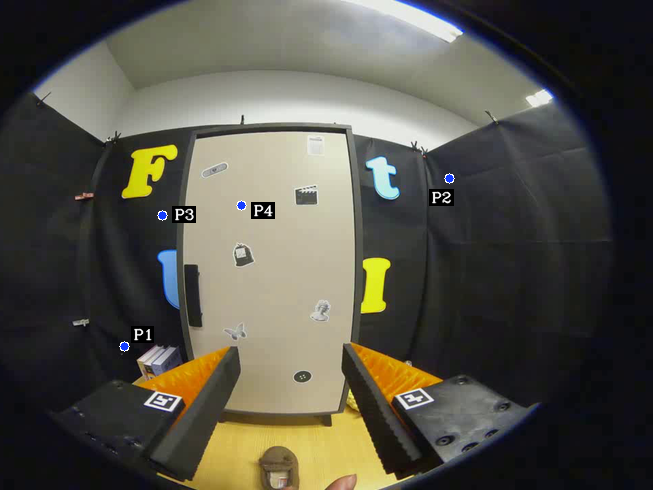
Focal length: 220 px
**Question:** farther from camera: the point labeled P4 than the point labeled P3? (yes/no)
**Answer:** no

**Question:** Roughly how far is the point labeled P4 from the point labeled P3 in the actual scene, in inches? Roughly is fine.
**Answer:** About 26 inches.

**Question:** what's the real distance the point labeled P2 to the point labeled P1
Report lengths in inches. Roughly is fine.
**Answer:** About 71 inches apart.

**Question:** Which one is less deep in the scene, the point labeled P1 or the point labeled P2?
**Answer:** The nearer one is the point labeled P1.

